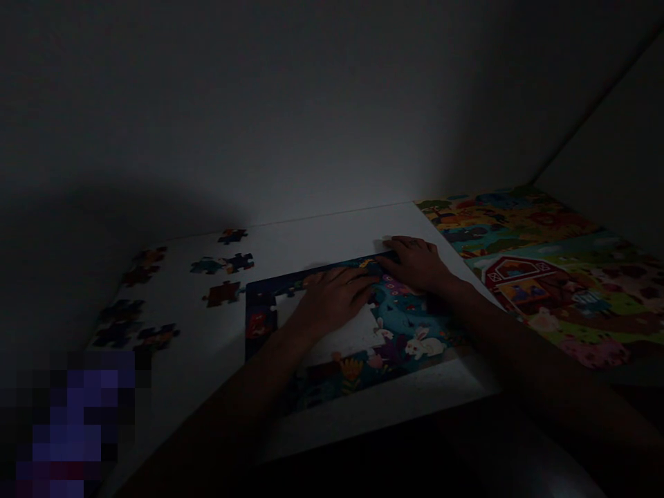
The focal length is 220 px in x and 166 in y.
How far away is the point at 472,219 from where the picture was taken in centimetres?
41.8

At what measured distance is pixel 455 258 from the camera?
0.355m

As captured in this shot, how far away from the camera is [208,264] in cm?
44.5

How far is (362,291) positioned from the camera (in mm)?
315

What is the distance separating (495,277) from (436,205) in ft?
0.832

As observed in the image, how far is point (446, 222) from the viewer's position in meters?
0.424

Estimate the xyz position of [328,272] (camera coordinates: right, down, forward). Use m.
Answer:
(-0.003, 0.048, 0.336)

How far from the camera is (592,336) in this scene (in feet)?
0.753

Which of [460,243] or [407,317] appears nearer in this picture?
[407,317]

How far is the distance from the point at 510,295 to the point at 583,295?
11.0 centimetres

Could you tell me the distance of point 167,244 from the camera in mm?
513

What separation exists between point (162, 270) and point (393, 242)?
0.430 m

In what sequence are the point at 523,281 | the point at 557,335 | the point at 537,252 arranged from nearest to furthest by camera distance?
the point at 557,335 < the point at 523,281 < the point at 537,252

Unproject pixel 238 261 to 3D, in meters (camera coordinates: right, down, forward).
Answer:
(-0.169, 0.032, 0.435)

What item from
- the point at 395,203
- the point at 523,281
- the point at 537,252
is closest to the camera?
the point at 523,281

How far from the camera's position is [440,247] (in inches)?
14.91

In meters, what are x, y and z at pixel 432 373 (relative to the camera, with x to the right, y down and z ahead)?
(0.121, 0.198, 0.241)

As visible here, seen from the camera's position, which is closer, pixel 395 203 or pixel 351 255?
pixel 351 255

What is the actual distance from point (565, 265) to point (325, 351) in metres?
0.428

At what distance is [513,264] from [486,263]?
44 mm

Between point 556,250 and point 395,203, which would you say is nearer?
point 556,250

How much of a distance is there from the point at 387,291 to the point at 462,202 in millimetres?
345

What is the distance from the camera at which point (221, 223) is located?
0.527m
